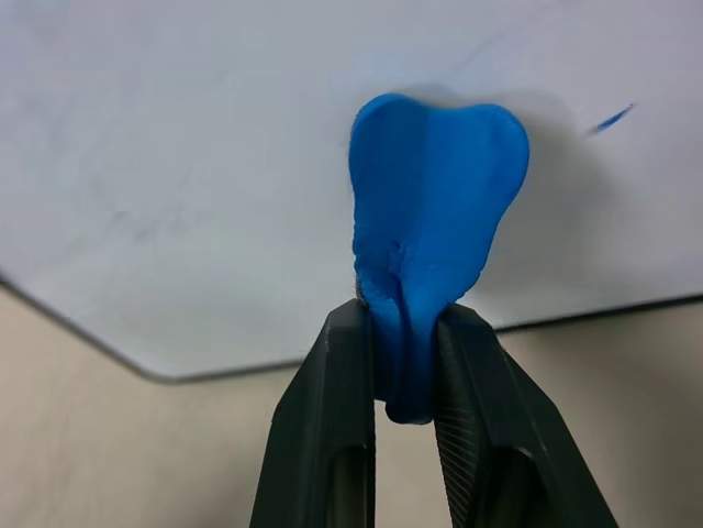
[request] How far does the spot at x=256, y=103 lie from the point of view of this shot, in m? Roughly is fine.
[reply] 0.09 meters
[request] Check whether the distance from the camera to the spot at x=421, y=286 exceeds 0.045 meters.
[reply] Yes
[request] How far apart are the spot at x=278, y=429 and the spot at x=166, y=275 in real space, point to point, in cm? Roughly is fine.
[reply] 9 centimeters
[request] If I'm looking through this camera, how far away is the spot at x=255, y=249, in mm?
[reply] 126 millimeters
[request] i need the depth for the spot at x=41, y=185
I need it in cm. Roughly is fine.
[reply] 11 centimeters
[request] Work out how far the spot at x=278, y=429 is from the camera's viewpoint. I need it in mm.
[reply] 64 millimeters
